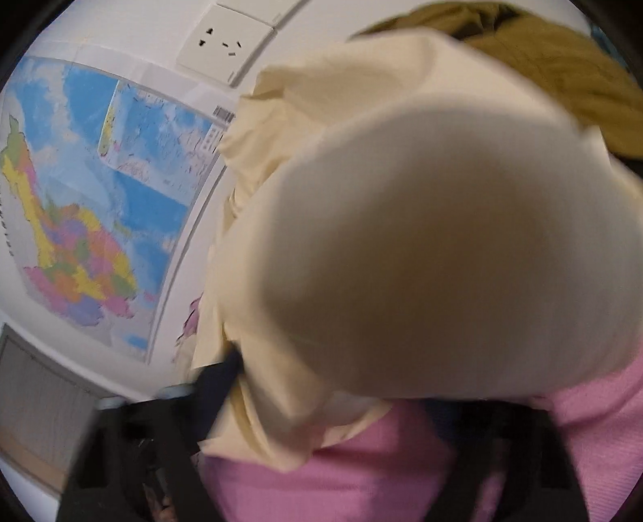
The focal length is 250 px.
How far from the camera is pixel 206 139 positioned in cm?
23.6

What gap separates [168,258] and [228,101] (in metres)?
0.282

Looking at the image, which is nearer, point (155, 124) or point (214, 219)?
point (155, 124)

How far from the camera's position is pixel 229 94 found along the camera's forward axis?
192 mm

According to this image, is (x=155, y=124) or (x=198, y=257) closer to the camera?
(x=155, y=124)

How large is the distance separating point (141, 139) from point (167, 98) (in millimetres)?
65

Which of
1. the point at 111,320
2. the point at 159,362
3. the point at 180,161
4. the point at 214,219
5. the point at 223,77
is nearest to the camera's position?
the point at 223,77

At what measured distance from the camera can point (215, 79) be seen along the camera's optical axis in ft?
0.583

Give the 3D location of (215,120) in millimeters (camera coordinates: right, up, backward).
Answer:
(-111, 151, -218)

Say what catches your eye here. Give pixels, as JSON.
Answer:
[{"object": "map poster", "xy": [90, 192]}, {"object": "wall socket", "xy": [225, 44]}]

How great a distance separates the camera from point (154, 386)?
2.965 feet

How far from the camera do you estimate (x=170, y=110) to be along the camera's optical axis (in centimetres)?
19.7

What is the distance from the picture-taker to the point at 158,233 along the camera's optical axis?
322 millimetres

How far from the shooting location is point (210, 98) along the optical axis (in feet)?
0.633

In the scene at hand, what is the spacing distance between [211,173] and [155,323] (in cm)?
46.0

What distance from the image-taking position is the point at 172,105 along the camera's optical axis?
0.631 ft

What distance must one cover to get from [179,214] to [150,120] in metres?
0.142

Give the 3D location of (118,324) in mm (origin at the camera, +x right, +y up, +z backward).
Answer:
(-588, -171, -527)
